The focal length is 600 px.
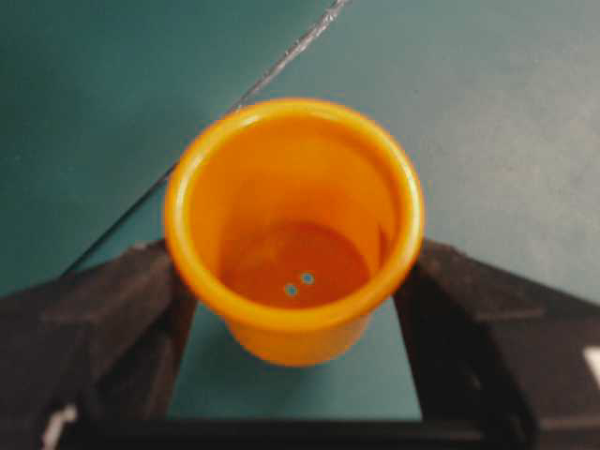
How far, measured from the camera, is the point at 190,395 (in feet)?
0.627

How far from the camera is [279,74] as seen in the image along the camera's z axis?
0.249m

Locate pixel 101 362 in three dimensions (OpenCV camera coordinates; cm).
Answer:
(-3.3, 2.5, 10.5)

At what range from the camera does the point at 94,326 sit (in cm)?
9.7

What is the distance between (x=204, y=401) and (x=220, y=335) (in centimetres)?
2.2

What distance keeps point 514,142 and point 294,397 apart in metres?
0.134

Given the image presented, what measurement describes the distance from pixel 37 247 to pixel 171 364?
3.57 inches

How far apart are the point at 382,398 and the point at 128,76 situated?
16.0 cm

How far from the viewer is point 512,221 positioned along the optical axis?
0.221 m

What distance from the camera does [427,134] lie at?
0.240 m

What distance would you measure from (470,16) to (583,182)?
0.096m

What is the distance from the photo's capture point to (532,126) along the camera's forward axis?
0.799 feet

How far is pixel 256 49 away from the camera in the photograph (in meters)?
0.252

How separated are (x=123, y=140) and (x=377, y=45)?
11.8cm

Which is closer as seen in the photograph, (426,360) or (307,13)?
(426,360)

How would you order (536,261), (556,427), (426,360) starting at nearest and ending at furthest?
(556,427) < (426,360) < (536,261)

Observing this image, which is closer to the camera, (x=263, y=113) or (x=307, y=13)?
(x=263, y=113)

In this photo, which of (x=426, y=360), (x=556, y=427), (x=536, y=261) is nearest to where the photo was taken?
(x=556, y=427)

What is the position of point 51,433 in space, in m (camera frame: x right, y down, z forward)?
(-0.034, 0.031, 0.086)

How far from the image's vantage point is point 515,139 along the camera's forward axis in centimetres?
24.0

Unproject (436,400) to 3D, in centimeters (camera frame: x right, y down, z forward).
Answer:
(3.1, 3.8, 12.6)

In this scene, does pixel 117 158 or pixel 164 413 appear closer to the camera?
pixel 164 413

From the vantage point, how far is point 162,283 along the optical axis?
0.423 ft
